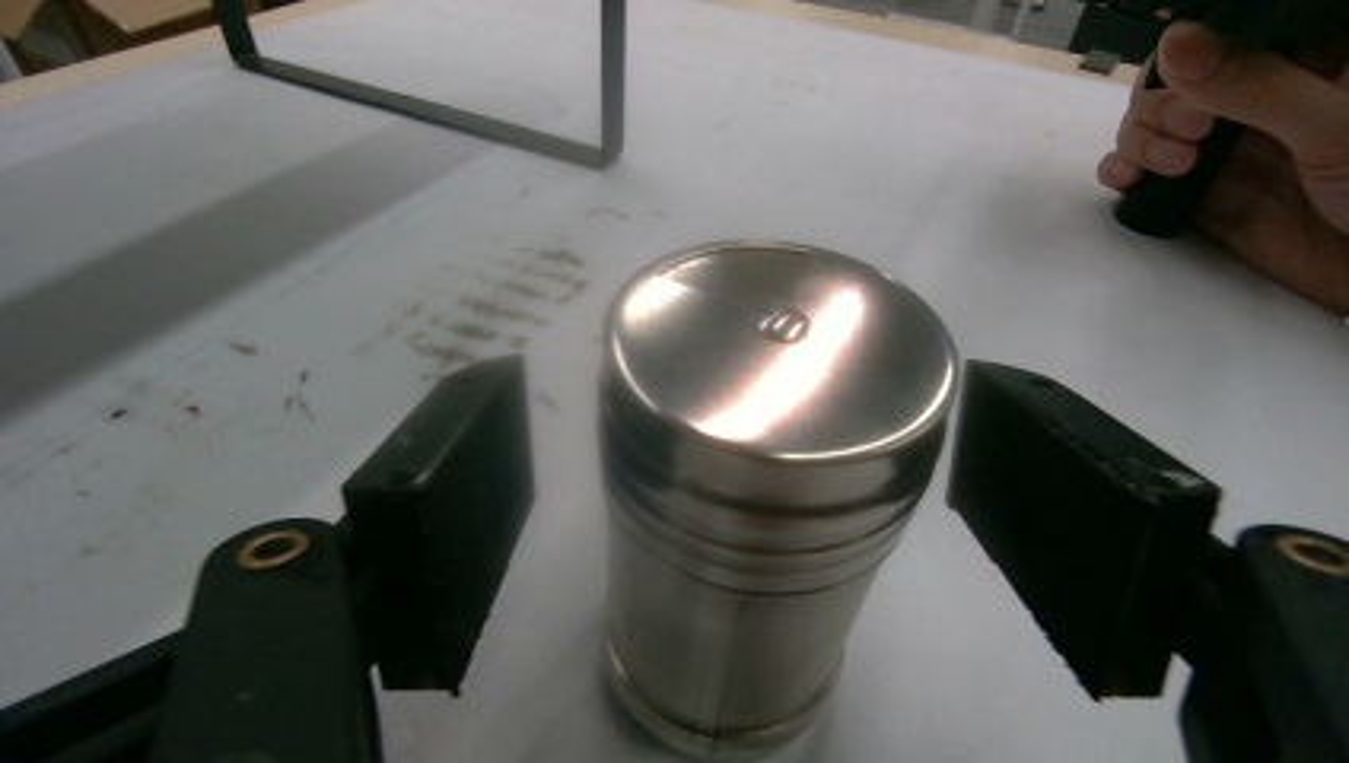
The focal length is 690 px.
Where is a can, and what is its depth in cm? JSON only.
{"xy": [774, 478], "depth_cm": 6.6}
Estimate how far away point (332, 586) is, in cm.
6.2
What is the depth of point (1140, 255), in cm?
24.9
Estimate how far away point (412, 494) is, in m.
0.067
